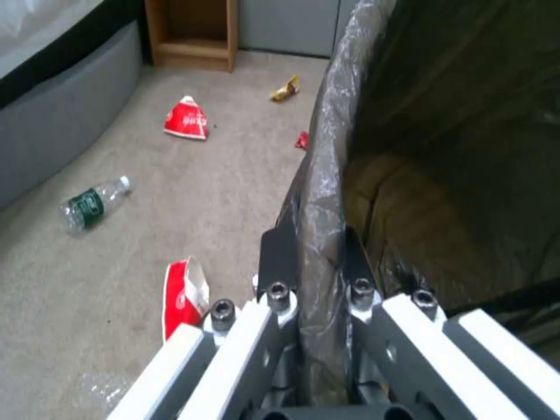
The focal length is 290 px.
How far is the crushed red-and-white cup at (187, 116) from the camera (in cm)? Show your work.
True size ~ 14.3 cm
Edges: (168, 113), (206, 120)
Size in pixels = sqrt((206 - 168)**2 + (120 - 113)**2) = 39 px
Depth = focal length * true size / size in pixels = 290 * 14.3 / 39 = 106.3 cm
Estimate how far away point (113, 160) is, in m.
0.922
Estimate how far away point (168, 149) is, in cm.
98.6
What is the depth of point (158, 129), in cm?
106.5
